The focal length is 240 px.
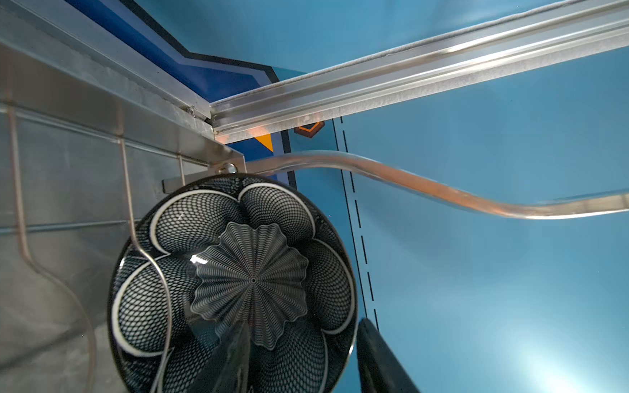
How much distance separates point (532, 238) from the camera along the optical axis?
0.294m

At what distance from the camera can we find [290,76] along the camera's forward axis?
29.7cm

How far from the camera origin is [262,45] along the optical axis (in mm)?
237

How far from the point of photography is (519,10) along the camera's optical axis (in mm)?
264

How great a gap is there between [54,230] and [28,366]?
5.3 cm

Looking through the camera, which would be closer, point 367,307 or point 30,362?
point 30,362

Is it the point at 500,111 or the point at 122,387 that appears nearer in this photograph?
the point at 122,387

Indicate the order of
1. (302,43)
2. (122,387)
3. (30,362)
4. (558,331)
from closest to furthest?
1. (30,362)
2. (122,387)
3. (302,43)
4. (558,331)

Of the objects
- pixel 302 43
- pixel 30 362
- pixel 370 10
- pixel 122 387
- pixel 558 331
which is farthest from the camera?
pixel 558 331

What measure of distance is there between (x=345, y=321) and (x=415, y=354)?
255 mm

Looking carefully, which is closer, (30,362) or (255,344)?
(30,362)

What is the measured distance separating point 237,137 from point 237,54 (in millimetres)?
115

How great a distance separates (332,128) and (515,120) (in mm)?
217

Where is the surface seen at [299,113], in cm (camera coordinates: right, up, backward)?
(-2.0, 10.2, -31.9)

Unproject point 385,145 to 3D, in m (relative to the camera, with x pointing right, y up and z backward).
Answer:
(0.091, 0.062, -0.320)

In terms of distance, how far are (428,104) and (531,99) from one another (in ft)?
0.369

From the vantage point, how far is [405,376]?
0.223 ft

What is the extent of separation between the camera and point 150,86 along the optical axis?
21.4cm

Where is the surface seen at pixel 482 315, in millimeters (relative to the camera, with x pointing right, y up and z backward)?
(200, -133, -299)

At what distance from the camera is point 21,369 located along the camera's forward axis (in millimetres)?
93

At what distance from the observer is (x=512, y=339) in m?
0.295

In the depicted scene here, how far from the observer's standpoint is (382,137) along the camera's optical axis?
0.320 meters

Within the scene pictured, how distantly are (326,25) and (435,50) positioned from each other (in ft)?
0.446
